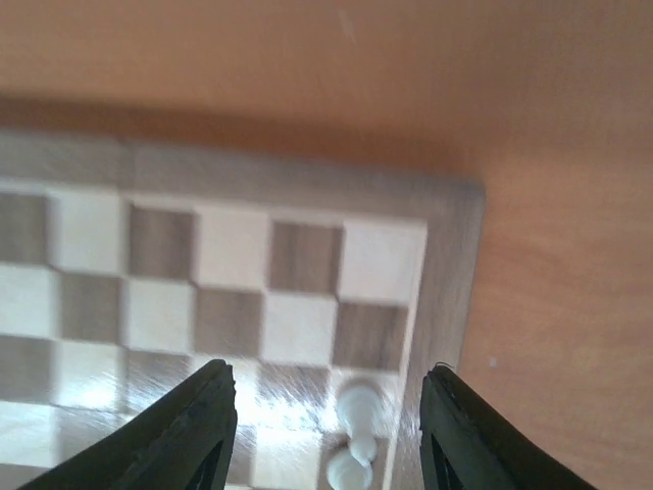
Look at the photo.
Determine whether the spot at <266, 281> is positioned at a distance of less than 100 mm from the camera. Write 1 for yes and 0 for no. 0
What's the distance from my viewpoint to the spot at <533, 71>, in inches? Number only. 6.9
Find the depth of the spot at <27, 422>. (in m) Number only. 0.174
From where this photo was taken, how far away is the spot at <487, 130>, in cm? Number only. 17.8
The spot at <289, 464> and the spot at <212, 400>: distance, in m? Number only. 0.123
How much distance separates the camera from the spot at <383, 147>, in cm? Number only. 18.0
